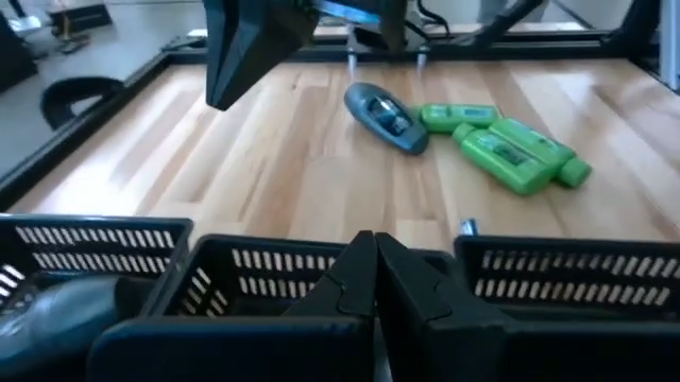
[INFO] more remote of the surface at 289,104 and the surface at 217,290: surface at 289,104
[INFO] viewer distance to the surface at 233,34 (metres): 0.221
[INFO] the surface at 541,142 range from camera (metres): 0.333
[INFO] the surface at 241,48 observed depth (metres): 0.217
